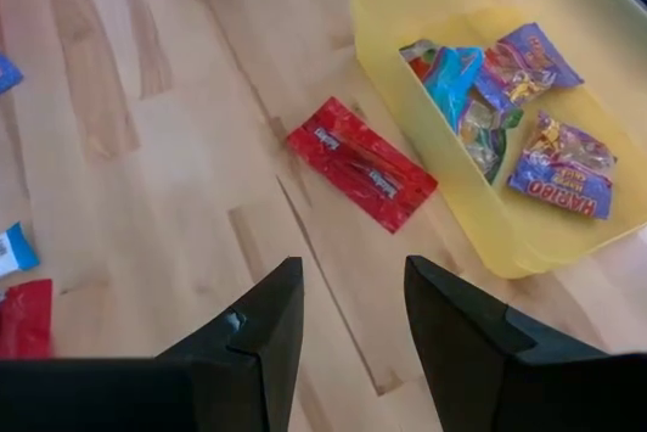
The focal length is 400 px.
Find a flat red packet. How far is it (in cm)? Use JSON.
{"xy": [363, 163], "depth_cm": 29.6}
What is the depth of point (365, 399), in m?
0.235
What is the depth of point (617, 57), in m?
0.315
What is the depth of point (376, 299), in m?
0.261
